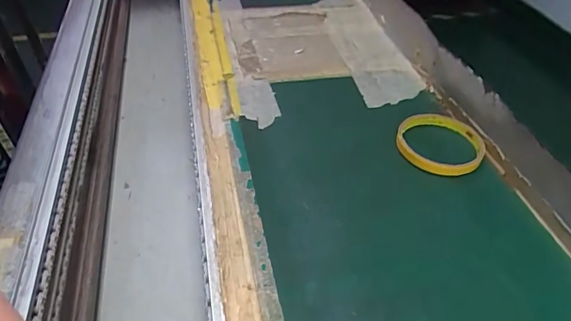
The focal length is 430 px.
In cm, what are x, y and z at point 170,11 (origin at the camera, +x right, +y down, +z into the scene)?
(-27.0, -35.1, 101.1)

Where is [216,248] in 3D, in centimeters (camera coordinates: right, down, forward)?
(-5.5, 7.0, 34.5)

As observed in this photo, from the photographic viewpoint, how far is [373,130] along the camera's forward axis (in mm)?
468

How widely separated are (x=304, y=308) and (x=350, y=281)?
43 mm

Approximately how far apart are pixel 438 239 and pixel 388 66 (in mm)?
273

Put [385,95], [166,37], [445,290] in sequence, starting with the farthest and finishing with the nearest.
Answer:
[166,37]
[385,95]
[445,290]

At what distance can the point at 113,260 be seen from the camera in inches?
18.93

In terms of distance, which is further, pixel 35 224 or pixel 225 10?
pixel 225 10

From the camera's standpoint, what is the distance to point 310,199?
1.281ft

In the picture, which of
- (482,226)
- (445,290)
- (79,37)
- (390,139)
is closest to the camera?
(445,290)

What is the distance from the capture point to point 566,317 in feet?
0.966

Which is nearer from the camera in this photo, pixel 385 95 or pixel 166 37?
pixel 385 95

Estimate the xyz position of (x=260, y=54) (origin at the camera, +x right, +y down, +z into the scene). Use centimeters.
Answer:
(-3.4, -14.4, 58.4)

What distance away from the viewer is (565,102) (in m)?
1.681

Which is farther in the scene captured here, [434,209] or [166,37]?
[166,37]

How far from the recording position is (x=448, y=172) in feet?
1.317

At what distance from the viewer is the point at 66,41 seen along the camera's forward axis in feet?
2.032

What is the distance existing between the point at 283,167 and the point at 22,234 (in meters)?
0.232

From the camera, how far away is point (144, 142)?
0.656m

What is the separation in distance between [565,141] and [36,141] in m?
1.730

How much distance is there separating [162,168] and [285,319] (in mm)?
350

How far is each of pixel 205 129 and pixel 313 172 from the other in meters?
0.124

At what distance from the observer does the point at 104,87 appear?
0.654m
